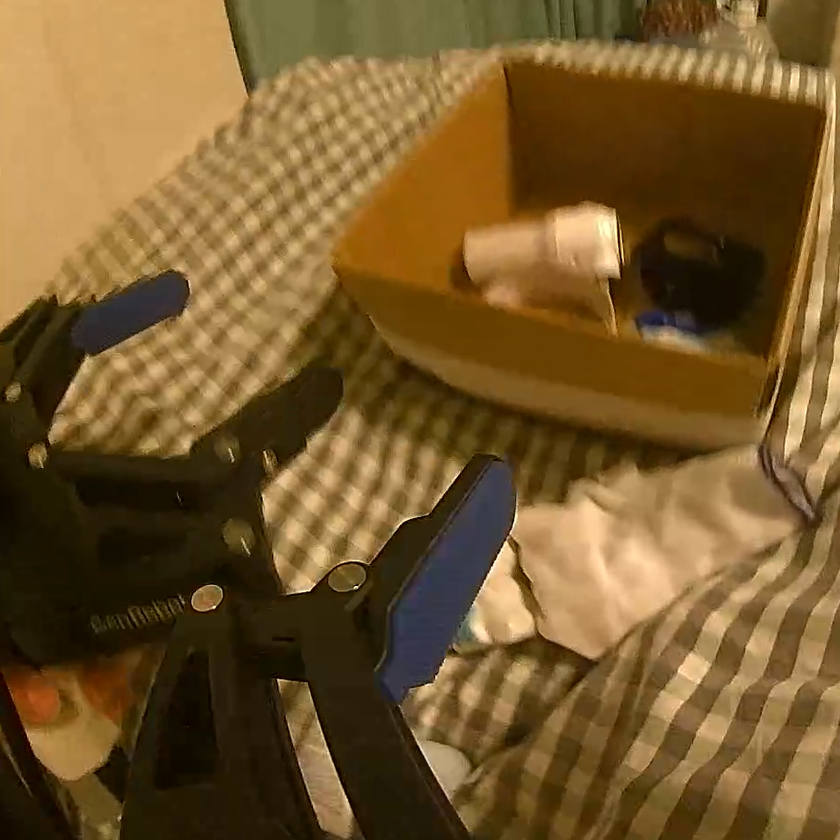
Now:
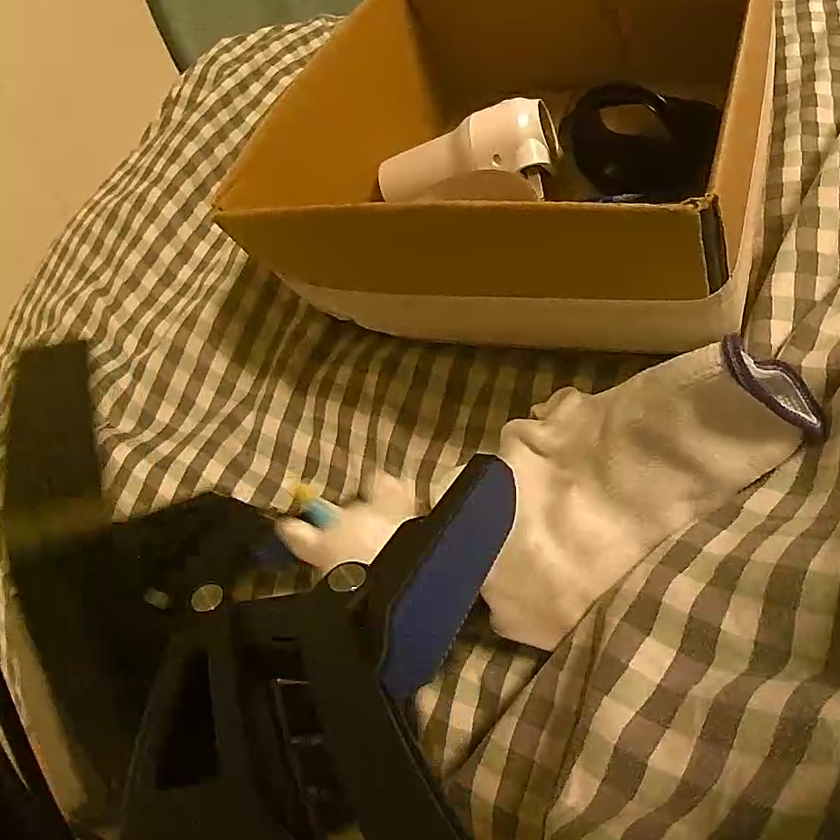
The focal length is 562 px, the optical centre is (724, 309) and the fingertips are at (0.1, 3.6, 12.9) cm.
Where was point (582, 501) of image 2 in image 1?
[637, 548]
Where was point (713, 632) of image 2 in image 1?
[740, 651]
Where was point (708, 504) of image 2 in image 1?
[731, 563]
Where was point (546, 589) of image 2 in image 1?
[596, 610]
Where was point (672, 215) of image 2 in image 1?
[749, 366]
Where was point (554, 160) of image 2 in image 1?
[622, 268]
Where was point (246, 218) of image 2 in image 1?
[362, 275]
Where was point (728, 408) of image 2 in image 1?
[755, 494]
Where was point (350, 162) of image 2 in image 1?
[441, 229]
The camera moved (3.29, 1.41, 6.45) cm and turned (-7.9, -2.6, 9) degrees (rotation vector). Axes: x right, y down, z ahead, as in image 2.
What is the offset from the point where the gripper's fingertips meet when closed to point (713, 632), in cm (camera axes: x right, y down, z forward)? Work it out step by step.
Match in image 1: (740, 651)
Lens distortion: too large to triangulate
Depth ≈ 11.9 cm
Right of the camera ≈ -0.3 cm
Down from the camera ≈ 7.8 cm
Offset = (right, down, depth) − fingertips = (-0.3, 7.8, 11.9) − (0.1, 3.6, 12.9) = (-0.4, 4.2, -1.0) cm
Between the fingers? no
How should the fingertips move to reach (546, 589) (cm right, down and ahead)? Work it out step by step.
Match in image 1: (596, 610)
Lens distortion: too large to triangulate
Depth ≈ 14.6 cm
Right of the camera ≈ -5.3 cm
Down from the camera ≈ 8.3 cm
Offset = (right, down, depth) − fingertips = (-5.3, 8.3, 14.6) − (0.1, 3.6, 12.9) = (-5.4, 4.7, 1.7) cm
Between the fingers? no
